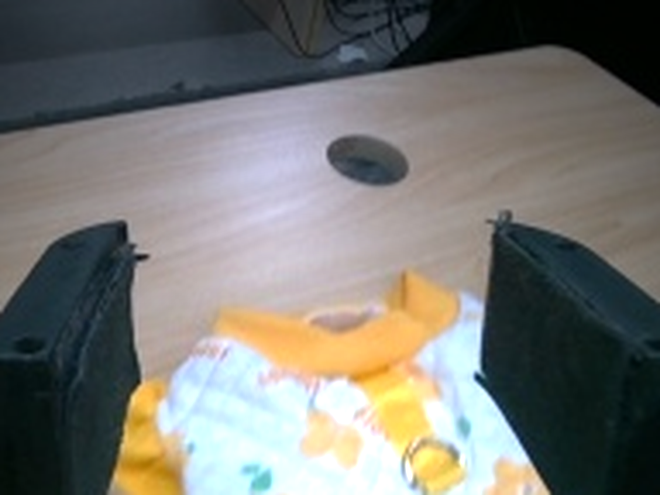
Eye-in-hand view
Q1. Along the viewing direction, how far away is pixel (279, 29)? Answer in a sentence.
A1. It's roughly 167.8 cm from the lens.

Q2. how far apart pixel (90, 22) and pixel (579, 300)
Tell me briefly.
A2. Just about 167.0 cm.

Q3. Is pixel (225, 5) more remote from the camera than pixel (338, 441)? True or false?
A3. True.

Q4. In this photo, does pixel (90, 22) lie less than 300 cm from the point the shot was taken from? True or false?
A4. True.

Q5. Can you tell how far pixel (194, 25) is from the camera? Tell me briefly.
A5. Estimated at 165.3 cm.

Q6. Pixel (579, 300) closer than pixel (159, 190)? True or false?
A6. True.

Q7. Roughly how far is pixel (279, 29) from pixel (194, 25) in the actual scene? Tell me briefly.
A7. About 19.4 cm apart.

